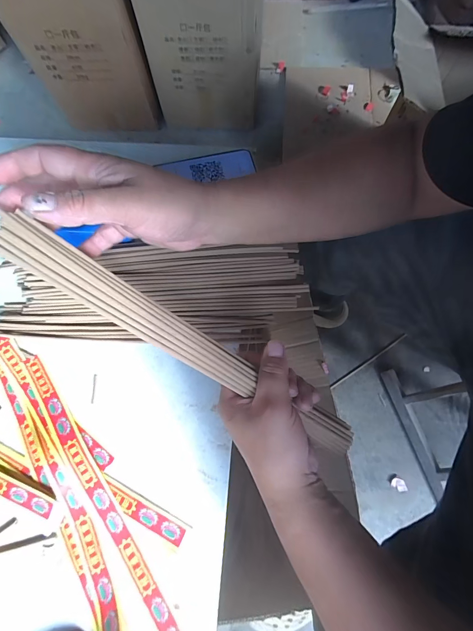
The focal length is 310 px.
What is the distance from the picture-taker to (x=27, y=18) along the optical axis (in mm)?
721

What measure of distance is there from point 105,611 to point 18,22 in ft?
3.813

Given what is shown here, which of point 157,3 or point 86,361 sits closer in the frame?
point 86,361

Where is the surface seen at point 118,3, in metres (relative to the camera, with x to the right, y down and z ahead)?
(-0.278, -0.735, 0.698)

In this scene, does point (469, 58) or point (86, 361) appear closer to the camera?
point (86, 361)

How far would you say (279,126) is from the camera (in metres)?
1.016

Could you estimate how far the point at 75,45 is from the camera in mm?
783

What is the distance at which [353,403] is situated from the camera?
0.770m

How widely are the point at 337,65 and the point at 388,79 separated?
7.57 inches

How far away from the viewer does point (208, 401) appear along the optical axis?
37.1cm

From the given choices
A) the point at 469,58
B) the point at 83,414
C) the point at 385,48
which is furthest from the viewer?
the point at 385,48

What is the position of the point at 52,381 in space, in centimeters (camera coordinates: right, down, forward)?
(-22.4, 8.1, 38.3)

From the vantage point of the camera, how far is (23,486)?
0.343 m

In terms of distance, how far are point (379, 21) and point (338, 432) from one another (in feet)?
4.905

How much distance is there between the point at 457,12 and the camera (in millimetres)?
993

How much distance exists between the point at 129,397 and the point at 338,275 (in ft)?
1.201

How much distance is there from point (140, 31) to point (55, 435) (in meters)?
0.947

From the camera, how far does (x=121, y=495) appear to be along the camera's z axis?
0.344 metres

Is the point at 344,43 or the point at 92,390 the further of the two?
the point at 344,43

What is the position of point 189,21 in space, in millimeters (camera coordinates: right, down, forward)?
(-113, -720, 725)

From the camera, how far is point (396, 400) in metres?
0.763

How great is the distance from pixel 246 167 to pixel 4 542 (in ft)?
1.765

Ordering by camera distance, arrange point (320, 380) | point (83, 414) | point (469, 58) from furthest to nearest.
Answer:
point (469, 58) → point (320, 380) → point (83, 414)
